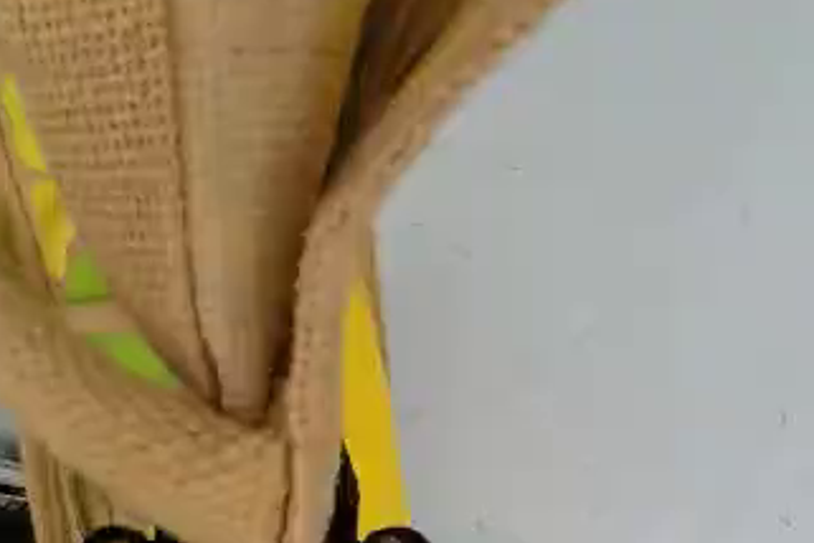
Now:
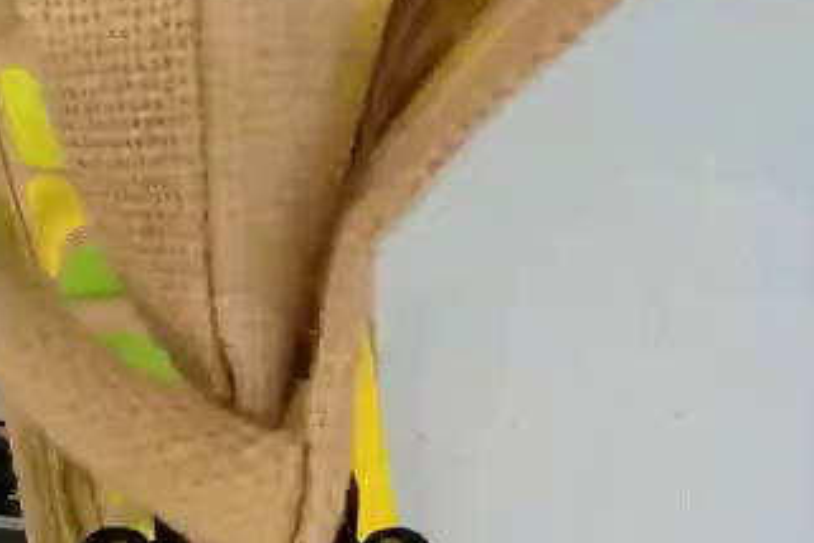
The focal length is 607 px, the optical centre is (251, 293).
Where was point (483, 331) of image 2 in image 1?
[567, 413]
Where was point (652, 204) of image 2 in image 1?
[790, 280]
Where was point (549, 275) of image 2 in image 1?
[654, 355]
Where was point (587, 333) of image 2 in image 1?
[691, 424]
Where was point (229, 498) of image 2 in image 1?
moved
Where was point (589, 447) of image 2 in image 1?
out of view
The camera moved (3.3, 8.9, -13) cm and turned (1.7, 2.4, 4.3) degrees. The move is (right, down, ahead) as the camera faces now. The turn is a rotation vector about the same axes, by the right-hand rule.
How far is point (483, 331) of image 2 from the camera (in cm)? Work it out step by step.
Same point in image 1: (567, 413)
Lens distortion: small
Without the rotation = (567, 413) rotated by (-1.7, -2.4, -4.3) degrees = (546, 406)
Disparity in y = 406 - 331 = 75 px
Pixels from centre = 406 - 293 = 113 px
Depth = (focal length * move down - pixels from centre * move ahead) / disparity = (607 * 8.9 - 113 * (-13)) / 75 = (5402.3 - (-1469)) / 75 = 6871.3 / 75 = 91.6 cm
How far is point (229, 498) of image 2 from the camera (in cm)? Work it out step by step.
Same point in image 1: it moved, so can't triangulate
Depth by eye ≈ 11.2 cm
